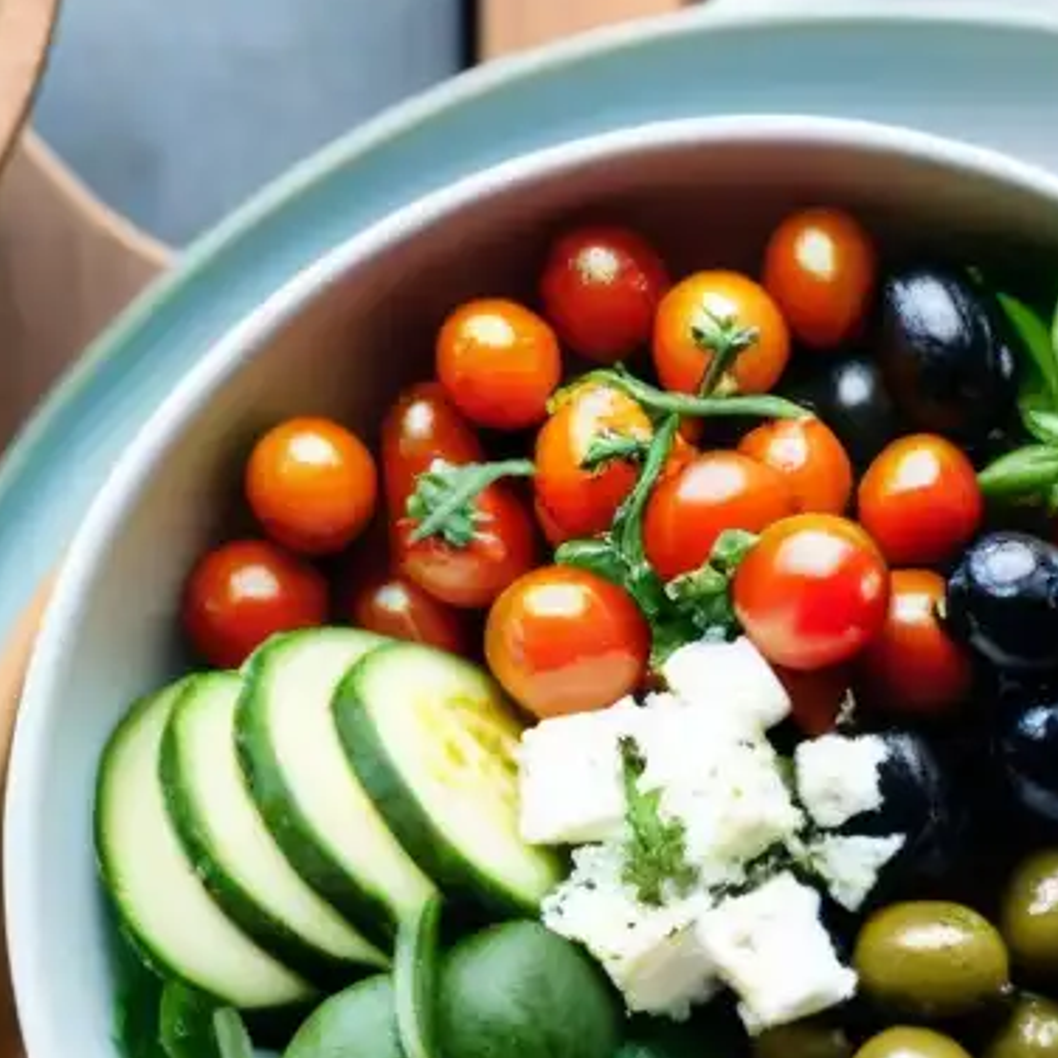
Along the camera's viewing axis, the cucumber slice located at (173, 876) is 0.600 m out.
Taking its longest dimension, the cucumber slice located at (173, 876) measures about 0.043 m.
